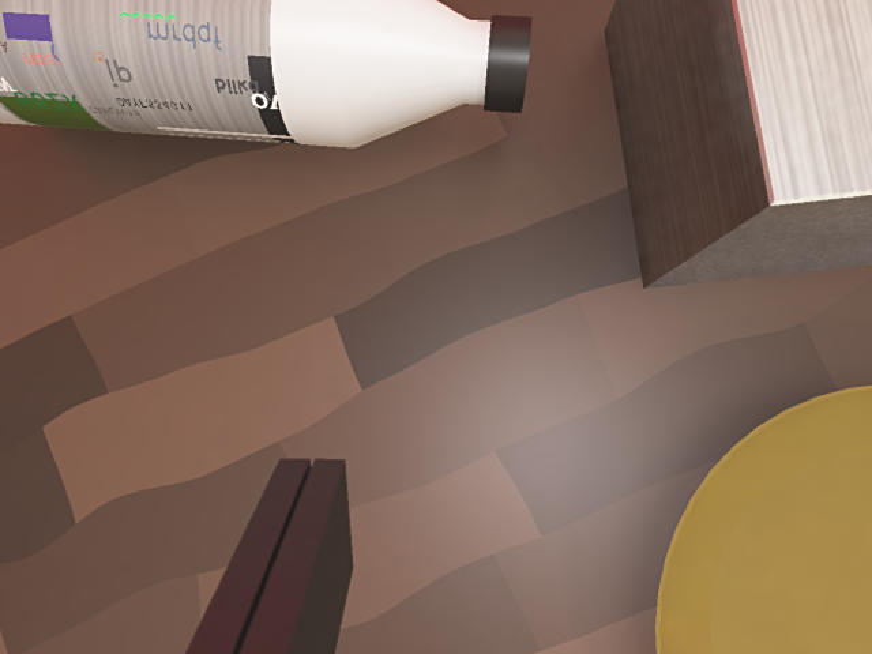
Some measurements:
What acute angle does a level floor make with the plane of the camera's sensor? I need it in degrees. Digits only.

8

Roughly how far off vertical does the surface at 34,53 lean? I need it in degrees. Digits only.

49

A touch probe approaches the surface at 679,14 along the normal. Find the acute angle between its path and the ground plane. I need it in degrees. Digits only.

0

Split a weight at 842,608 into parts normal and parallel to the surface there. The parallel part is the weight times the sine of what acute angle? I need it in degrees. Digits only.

0

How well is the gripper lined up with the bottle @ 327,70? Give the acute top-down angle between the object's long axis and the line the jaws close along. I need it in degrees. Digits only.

5

